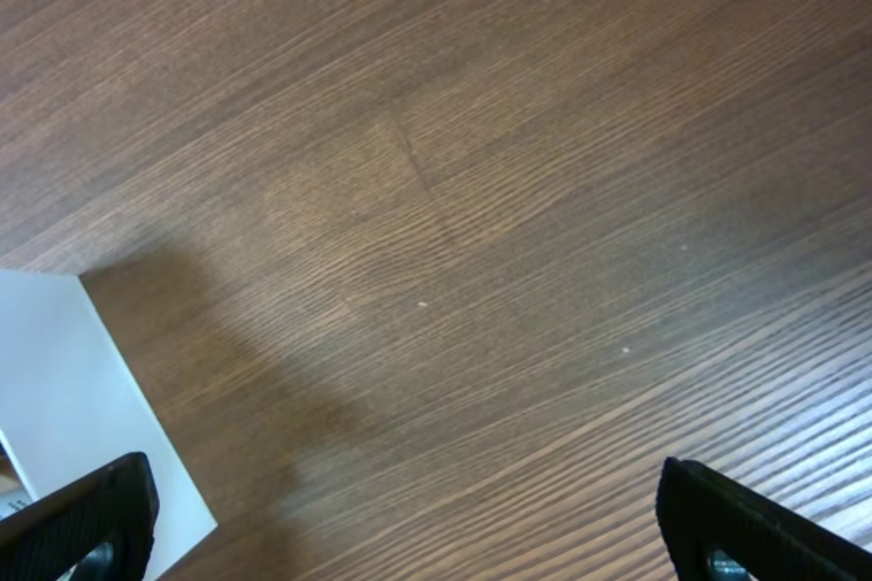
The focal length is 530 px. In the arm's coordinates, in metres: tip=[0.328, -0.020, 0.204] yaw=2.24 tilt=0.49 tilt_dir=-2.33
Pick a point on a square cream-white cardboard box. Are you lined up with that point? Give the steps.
Square cream-white cardboard box: pixel (21, 328)
Spot straight below the gripper: (448, 368)
Gap right in the picture: about -0.223 m
Gap up in the picture: about 0.022 m
Picture right, in the arm's axes = (cos(yaw), sin(yaw)) = (cos(2.24), sin(2.24)) = (-0.620, 0.784)
Picture up, in the arm's axes = (-sin(yaw), cos(yaw)) = (-0.784, -0.620)
Move = gap right * picture right + gap up * picture up = -0.223 * (-0.620, 0.784) + 0.022 * (-0.784, -0.620) = (0.121, -0.188) m
Target = tip + move = (0.328, -0.020) + (0.121, -0.188) = (0.449, -0.208) m
Distance to move = sqrt(0.121^2 + (-0.188)^2) = 0.224 m
Lined up (within 0.02 m)? 0.224 >= 0.02, so no
